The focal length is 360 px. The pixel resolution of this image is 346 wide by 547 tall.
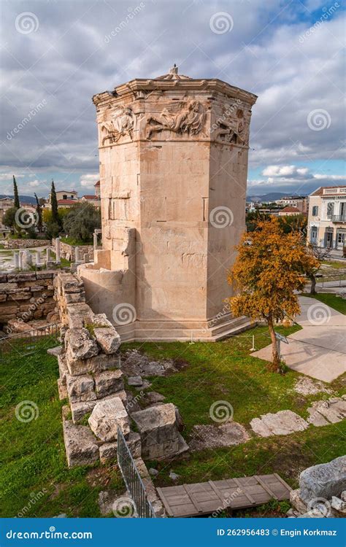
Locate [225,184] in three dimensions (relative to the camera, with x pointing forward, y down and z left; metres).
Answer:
(11.26, -2.81, -1.68)

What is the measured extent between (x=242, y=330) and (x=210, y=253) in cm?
300

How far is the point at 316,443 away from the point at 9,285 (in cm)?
1232

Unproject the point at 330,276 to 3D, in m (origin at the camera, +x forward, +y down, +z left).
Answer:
(22.61, 0.21, -10.01)

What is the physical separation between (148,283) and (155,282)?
0.23 m

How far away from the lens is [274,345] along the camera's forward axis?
8.96m

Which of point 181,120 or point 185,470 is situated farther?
point 181,120

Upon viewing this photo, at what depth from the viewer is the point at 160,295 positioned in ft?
36.0

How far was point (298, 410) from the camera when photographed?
7.30 m

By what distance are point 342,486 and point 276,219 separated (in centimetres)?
618

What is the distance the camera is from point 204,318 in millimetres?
11062

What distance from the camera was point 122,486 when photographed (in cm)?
455

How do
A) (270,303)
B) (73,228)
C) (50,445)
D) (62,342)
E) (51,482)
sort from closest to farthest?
1. (51,482)
2. (50,445)
3. (270,303)
4. (62,342)
5. (73,228)

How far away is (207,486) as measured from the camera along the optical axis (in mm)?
4922

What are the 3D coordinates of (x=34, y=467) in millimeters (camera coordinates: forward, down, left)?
(5227, 2860, 2034)

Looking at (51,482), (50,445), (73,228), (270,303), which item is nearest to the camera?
(51,482)

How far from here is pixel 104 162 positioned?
1180cm

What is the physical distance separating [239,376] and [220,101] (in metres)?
7.85

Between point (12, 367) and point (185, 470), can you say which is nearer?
point (185, 470)

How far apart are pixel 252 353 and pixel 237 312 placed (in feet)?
6.26

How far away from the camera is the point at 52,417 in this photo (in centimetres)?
663

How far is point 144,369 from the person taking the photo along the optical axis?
900 cm

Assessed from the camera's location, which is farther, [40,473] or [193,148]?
[193,148]
